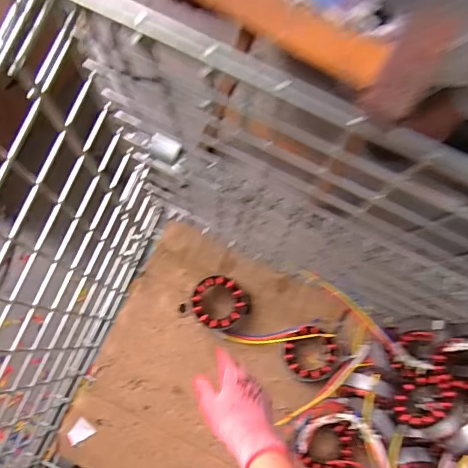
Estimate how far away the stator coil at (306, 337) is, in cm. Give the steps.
Edge pixels: (310, 325), (310, 383)
Real span ≈ 9.5 cm
Span in the image = 383 - 325 = 58 px
Focal length ≈ 450 px
Distance = focal length × real span / span in the image = 450 × 9.5 / 58 = 73.7 cm
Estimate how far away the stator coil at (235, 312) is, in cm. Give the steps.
Edge pixels: (199, 281), (237, 322)
Real span ≈ 9.1 cm
Span in the image = √((237 - 199)² + (322 - 281)²) = 56 px
Distance = focal length × real span / span in the image = 450 × 9.1 / 56 = 73.1 cm
